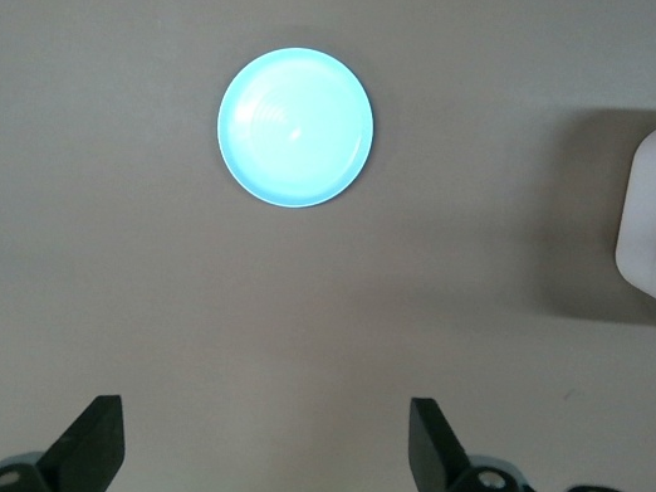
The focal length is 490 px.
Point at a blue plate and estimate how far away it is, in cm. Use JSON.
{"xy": [294, 120], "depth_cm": 59.1}
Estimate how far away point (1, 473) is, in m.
0.10
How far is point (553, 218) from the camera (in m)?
0.59
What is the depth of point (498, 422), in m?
0.64
